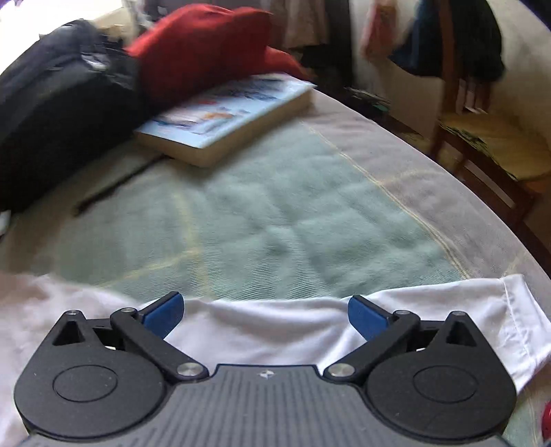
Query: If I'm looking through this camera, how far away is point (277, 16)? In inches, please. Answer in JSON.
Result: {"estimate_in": 43.9}
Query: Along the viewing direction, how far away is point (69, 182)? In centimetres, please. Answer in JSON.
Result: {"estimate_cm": 32.2}
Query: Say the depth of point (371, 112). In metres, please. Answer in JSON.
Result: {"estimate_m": 1.340}
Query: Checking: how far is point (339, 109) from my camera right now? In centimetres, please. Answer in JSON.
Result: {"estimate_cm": 39.4}
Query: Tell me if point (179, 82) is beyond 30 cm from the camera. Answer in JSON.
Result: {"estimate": true}
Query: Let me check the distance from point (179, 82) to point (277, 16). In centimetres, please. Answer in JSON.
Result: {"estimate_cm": 124.0}
